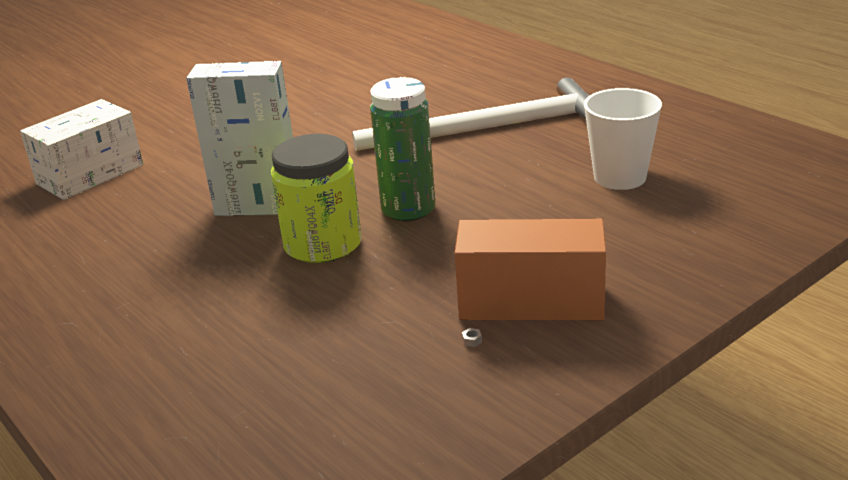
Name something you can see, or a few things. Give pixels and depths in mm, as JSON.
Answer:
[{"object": "hammer", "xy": [499, 115], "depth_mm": 1280}, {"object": "cup", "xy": [621, 138], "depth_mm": 1091}]

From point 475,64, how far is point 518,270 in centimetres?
64.2

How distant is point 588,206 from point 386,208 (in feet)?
0.73

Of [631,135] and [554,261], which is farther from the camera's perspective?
[631,135]

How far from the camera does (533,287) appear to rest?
0.92m

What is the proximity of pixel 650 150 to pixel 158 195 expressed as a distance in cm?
57.6

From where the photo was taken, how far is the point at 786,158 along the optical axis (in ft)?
3.84

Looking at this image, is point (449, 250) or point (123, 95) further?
point (123, 95)

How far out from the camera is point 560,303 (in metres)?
0.92

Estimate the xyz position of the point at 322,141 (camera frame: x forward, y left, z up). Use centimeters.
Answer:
(103.2, 10.4, 10.1)

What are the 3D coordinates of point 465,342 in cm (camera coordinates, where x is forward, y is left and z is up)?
(90.9, -3.7, -9.2)

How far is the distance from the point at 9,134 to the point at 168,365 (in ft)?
2.08

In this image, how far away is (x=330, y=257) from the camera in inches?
40.90

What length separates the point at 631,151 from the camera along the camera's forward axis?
1102 millimetres

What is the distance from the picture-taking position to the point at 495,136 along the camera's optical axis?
50.13 inches

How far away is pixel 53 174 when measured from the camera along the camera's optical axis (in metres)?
1.20

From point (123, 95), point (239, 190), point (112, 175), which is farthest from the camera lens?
point (123, 95)

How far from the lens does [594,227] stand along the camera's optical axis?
3.037 feet
